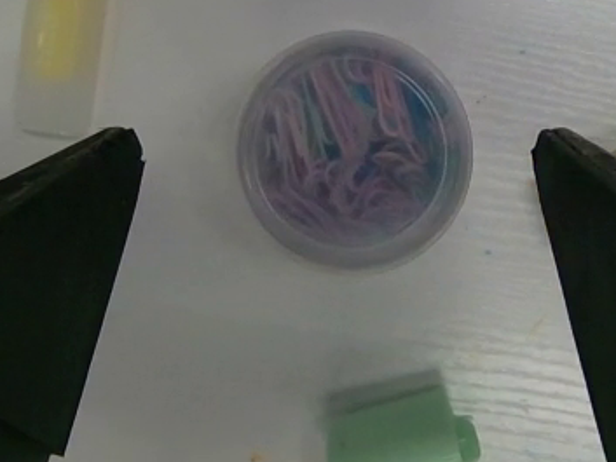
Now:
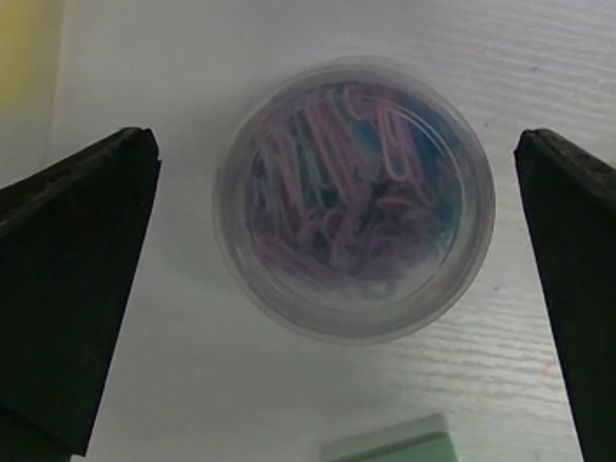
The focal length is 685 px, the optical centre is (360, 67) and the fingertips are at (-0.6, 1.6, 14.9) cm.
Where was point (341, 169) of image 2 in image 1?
[342, 127]
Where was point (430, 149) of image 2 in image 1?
[420, 110]
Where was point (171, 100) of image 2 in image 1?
[198, 73]
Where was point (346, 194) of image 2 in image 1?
[346, 149]
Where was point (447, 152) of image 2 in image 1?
[435, 114]
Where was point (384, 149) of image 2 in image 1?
[380, 109]
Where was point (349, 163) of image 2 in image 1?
[349, 121]
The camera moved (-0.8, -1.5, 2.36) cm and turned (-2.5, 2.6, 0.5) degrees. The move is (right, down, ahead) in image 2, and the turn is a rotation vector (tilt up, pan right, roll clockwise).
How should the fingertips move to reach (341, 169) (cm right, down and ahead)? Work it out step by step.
In image 1: (342, 127)
Lens distortion: small
Without the rotation = (342, 127) rotated by (2.5, -2.6, -0.5) degrees = (311, 97)
Parallax in y = 97 - 169 = -72 px
Pixels from centre = 97 - 67 = 30 px
Depth = (focal length * move down - pixels from centre * move ahead) / parallax = (685 * (-1.5) - 30 * 2.36) / (-72) = (-1027.5 - 70.8) / (-72) = -1098.3 / (-72) = 15.3 cm
Right of the camera = (x - centre x) * depth / focal length = (341 - 360) * 15.3 / 685 = -0.4 cm
Down from the camera = (y - centre y) * depth / focal length = (169 - 67) * 15.3 / 685 = 2.3 cm
Offset = (right, down, depth) - fingertips = (-0.4, 2.3, 15.3) - (-0.6, 1.6, 14.9) = (0.2, 0.7, 0.4) cm
Is that point where the fingertips would close? yes
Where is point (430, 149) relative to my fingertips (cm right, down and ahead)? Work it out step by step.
In image 1: (420, 110)
Lens distortion: small
Without the rotation = (420, 110) rotated by (2.5, -2.6, -0.5) degrees = (389, 80)
Parallax in y = 80 - 149 = -69 px
Pixels from centre = 80 - 67 = 13 px
Depth = (focal length * move down - pixels from centre * move ahead) / parallax = (685 * (-1.5) - 13 * 2.36) / (-69) = (-1027.5 - 30.68) / (-69) = -1058.18 / (-69) = 15.3 cm
Right of the camera = (x - centre x) * depth / focal length = (430 - 360) * 15.3 / 685 = 1.6 cm
Down from the camera = (y - centre y) * depth / focal length = (149 - 67) * 15.3 / 685 = 1.8 cm
Offset = (right, down, depth) - fingertips = (1.6, 1.8, 15.3) - (-0.6, 1.6, 14.9) = (2.2, 0.2, 0.4) cm
Is that point where the fingertips would close? maybe
